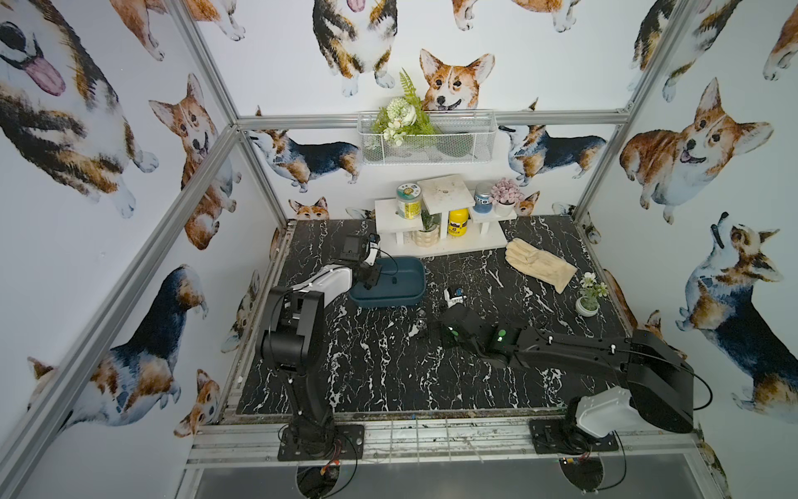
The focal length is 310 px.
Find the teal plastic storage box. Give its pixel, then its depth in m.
(401, 282), 1.054 m
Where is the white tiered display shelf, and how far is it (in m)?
(449, 220), 1.099 m
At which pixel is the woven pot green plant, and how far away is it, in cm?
(428, 236), 108.1 cm
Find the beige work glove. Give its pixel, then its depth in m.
(549, 268), 1.084 m
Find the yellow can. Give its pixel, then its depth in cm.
(459, 218), 109.5 cm
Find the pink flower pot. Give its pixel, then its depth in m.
(504, 196), 0.946 m
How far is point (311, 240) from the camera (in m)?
1.183
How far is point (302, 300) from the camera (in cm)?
52.4
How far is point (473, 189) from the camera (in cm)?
100.6
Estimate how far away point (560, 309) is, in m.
0.983
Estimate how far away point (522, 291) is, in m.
1.027
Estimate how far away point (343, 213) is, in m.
1.256
